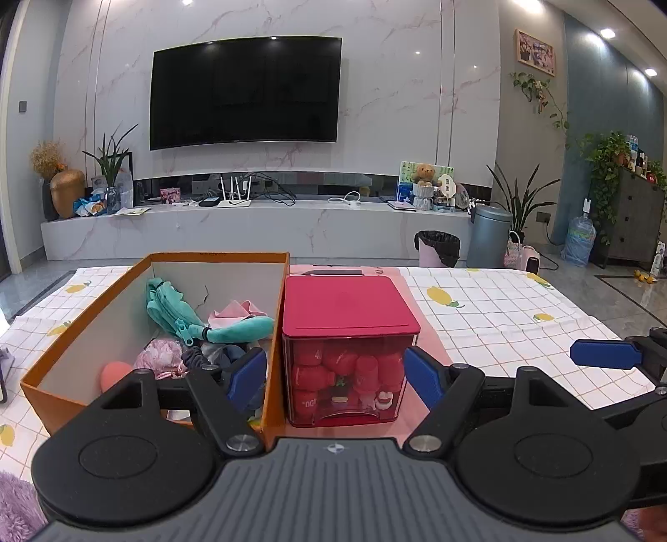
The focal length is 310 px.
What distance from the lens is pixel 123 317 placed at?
12.89 inches

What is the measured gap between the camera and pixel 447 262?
1.539 metres

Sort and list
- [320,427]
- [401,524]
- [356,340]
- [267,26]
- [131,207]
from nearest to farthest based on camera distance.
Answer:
[401,524] → [356,340] → [320,427] → [267,26] → [131,207]

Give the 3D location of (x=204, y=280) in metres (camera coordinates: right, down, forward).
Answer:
(-0.185, 0.003, 0.416)

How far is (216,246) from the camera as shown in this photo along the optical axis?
176.2 centimetres

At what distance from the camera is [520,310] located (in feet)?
1.706

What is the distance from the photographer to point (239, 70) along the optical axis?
148.0 cm

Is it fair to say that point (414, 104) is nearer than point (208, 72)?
No

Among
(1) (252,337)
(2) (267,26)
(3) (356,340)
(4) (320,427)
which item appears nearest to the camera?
(3) (356,340)

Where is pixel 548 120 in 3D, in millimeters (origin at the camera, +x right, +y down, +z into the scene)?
(1709, -1268, 1823)

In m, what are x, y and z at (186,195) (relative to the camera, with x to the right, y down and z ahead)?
(-0.990, -0.555, 1.857)

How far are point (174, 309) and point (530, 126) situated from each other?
101.60 inches

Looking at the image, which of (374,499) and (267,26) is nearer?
(374,499)

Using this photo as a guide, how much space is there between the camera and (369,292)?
304mm

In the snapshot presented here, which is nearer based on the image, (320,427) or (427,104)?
(320,427)

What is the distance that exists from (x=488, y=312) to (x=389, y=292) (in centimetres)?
31.0

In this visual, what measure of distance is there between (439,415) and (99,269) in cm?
77.7

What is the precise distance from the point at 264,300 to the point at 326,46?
1.741m

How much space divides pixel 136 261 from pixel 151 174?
59.7 cm

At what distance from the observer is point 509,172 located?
6.514ft

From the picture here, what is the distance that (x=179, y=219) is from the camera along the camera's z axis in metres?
1.675

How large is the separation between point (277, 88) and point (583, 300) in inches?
89.67

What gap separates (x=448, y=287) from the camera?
59.6 centimetres
